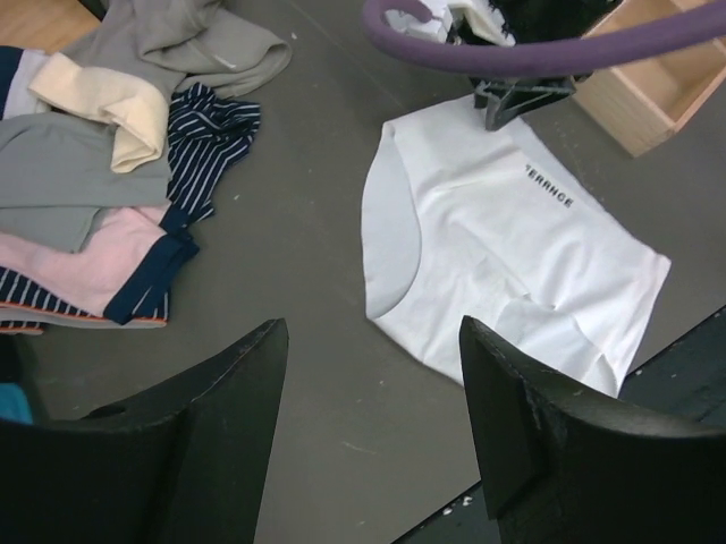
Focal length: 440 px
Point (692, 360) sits 0.385 m from the camera.
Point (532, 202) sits 0.394 m from the camera.
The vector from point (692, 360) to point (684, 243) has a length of 0.110 m.
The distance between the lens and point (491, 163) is 0.395 m.
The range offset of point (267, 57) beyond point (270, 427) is 0.246 m.
